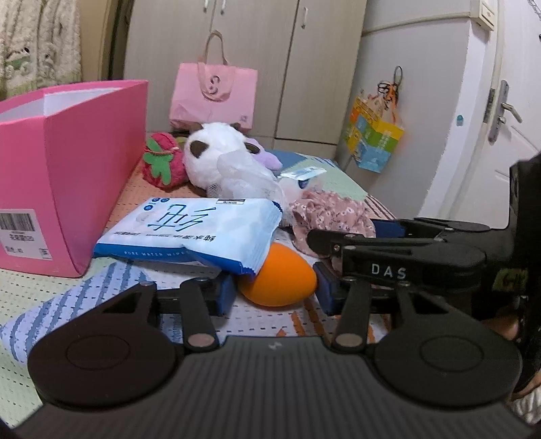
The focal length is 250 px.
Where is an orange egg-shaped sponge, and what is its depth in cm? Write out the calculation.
Location: (286, 279)
Opposite edges: (258, 304), (302, 257)
Size in pixels = sqrt((302 - 258)^2 + (304 - 257)^2) = 64 px
Real size ≈ 3.8 cm
Distance = focal length * real size / size in pixels = 250 * 3.8 / 64 = 14.8 cm
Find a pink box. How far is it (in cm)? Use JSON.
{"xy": [72, 144], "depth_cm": 11.6}
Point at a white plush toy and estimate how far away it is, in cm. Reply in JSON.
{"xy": [216, 139], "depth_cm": 24.9}
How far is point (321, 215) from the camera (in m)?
0.197
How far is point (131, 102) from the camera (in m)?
0.241
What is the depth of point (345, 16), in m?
0.912
